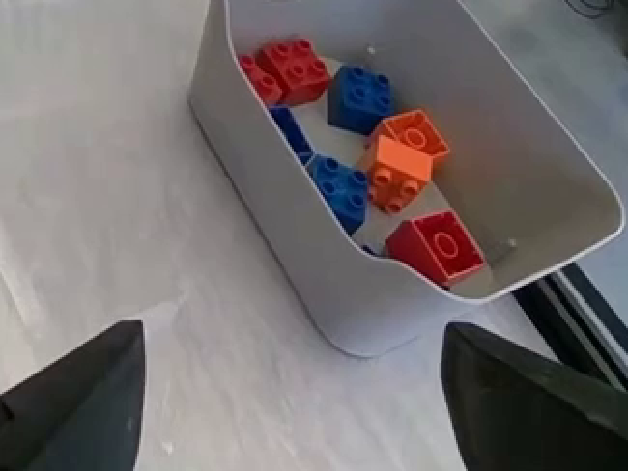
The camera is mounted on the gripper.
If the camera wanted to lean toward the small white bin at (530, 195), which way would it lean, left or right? right
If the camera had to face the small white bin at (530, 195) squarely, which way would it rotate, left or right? right
